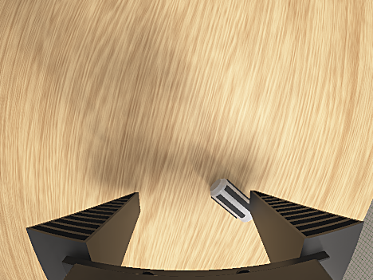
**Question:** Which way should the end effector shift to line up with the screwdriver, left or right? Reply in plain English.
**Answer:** Right!

